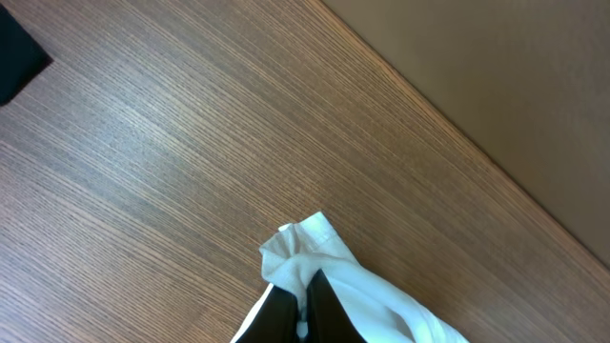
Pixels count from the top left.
Q1. How far is the spot at pixel [90, 145] from me, looking through this camera? No need to be exact. Write numbers in words.
A1. two hundred forty-one millimetres

Q2. Need depth of the spot at pixel [273, 32] from the camera. No need to be exact. Write numbers in words.
A2. two hundred eighty-two millimetres

Q3. How much depth separates the spot at pixel [266, 70] from the spot at pixel [564, 269]? No need to be exact. Write numbers in words.
A3. sixty-one millimetres

Q4. How far are the spot at pixel [564, 269] and the spot at pixel [222, 14] from each other? No need to be exact. Write numbers in words.
A4. four hundred forty-three millimetres

Q5. Distance, the spot at pixel [355, 119] to the spot at pixel [90, 145]? No need to be exact. Write numbers in words.
A5. two hundred twenty-six millimetres

Q6. The spot at pixel [273, 32] and the spot at pixel [266, 70]: distance? No need to be exact. Write numbers in words.
A6. thirty-six millimetres

